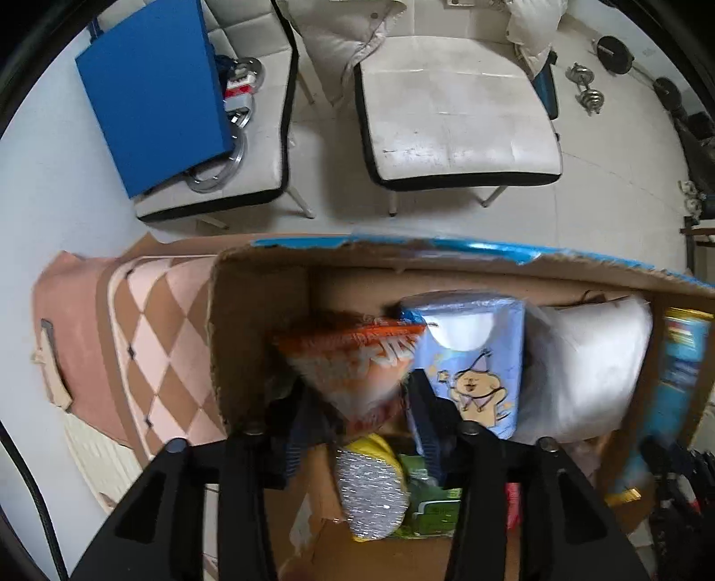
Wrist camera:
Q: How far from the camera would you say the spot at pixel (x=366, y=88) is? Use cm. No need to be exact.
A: Depth: 43 centimeters.
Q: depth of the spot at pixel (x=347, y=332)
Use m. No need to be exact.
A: 0.11 meters or so.
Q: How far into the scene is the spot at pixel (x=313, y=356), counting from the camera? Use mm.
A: The depth is 96 millimeters.
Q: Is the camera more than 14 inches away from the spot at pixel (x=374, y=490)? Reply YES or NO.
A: NO.
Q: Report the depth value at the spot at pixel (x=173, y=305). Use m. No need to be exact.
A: That's 0.18 meters.
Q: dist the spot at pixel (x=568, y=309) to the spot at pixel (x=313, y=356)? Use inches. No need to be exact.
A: 6 inches or so.
